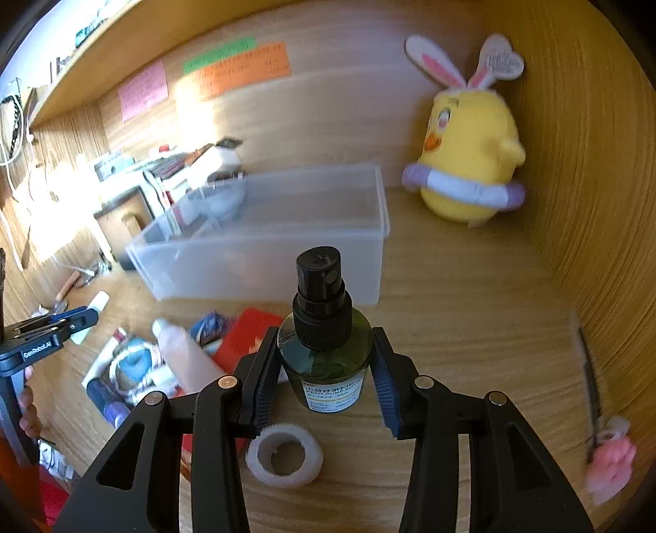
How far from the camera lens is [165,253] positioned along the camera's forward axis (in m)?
0.204

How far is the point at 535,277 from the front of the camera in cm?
20.0

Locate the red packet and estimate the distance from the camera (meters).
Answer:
(246,336), 0.174 meters

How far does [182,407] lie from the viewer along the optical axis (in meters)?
0.066

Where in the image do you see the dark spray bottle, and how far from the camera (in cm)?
(324, 349), 9.2 cm

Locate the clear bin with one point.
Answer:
(267, 254)

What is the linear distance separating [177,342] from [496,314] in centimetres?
26.6

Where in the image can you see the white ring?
(285, 455)

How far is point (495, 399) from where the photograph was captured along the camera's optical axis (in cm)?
6.1

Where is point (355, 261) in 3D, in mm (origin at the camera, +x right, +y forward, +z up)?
(23, 183, 8)

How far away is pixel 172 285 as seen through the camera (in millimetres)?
239

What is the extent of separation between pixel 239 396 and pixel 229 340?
11.0cm

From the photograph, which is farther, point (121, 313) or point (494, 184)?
point (121, 313)

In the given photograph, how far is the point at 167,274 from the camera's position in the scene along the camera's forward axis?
0.745ft

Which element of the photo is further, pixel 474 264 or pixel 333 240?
pixel 474 264

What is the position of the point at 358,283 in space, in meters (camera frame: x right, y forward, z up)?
(0.027, 0.198, -0.009)

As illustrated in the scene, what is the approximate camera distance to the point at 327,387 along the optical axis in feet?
0.308

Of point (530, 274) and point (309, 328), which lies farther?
point (530, 274)

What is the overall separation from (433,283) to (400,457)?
15.5 centimetres

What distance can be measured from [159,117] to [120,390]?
18.72 inches

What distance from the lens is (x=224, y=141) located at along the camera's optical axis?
352 millimetres
